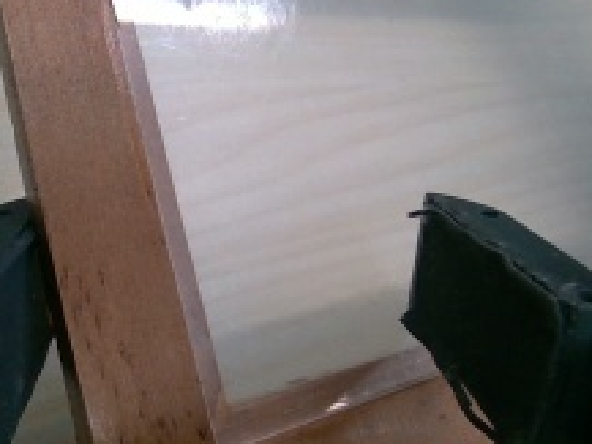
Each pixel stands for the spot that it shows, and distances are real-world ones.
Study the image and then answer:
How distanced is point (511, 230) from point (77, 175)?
0.063 metres

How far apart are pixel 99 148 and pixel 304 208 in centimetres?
9.8

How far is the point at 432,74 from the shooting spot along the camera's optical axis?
239 mm

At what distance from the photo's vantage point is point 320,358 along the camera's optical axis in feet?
0.516

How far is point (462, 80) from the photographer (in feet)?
0.811

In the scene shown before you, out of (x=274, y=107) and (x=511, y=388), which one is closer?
(x=511, y=388)

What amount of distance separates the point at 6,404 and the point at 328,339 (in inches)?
4.01

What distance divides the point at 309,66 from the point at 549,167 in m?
0.109

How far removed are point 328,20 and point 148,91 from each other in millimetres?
85

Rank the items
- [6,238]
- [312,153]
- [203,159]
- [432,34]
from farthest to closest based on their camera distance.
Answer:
[432,34], [312,153], [203,159], [6,238]

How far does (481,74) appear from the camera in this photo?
0.841 feet

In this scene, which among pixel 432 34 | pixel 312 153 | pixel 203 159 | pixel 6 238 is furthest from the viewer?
pixel 432 34

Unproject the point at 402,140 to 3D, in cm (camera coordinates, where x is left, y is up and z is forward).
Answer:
(-3.5, 2.8, 21.2)

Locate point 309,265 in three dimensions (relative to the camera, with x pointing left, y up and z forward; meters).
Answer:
(-0.003, -0.012, 0.168)

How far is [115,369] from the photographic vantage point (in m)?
0.074

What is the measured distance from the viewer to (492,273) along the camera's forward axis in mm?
83

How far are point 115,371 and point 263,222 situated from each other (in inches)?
3.76

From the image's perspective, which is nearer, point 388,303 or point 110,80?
point 110,80

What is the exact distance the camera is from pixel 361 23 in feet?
0.752

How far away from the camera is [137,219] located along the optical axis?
82mm

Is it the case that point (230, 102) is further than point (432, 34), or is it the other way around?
point (432, 34)

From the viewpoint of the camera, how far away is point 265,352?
0.147m

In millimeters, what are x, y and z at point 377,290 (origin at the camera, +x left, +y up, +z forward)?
(-22, -19, 178)
